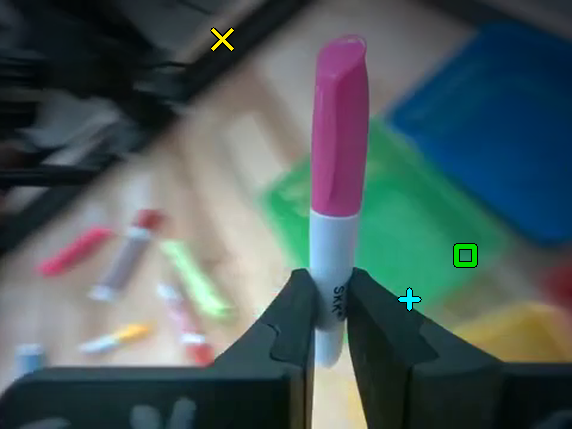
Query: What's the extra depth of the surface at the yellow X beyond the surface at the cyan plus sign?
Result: 306 millimetres
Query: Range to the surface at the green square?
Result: 267 millimetres
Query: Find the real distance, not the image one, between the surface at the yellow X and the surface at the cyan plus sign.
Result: 482 millimetres
